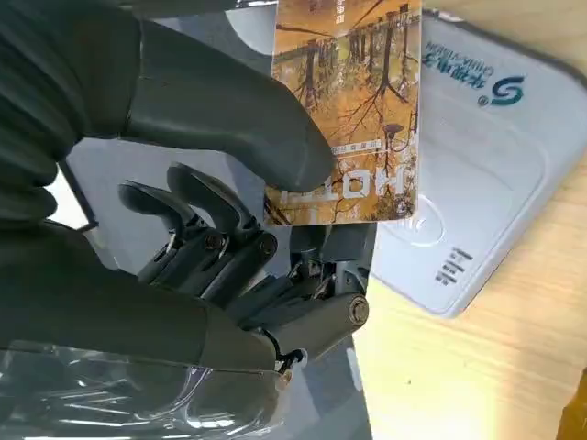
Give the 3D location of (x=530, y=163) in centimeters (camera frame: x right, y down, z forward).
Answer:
(8.3, -2.0, 13.1)

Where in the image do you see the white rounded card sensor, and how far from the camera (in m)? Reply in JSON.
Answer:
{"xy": [492, 175], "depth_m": 0.141}

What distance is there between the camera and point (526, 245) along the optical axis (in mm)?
173

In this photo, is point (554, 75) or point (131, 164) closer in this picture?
point (554, 75)

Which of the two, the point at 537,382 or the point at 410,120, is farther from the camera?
the point at 537,382

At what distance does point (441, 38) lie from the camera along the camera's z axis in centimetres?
13.5

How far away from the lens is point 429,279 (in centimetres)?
18.2

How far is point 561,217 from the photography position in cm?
15.8

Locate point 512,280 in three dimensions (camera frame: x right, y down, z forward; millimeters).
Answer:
(109, 30, 187)

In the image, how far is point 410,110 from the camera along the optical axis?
0.380ft

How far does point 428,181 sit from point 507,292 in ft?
0.27

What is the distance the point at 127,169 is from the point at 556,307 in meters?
2.32

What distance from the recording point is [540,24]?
13.3 centimetres

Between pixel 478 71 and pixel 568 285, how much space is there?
109 mm

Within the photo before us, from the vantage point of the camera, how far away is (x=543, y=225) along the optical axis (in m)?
0.16

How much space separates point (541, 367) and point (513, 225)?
0.348 feet

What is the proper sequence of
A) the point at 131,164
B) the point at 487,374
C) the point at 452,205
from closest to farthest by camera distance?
the point at 452,205, the point at 487,374, the point at 131,164

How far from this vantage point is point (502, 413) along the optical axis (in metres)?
0.23

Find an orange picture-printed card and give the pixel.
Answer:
[349,110]
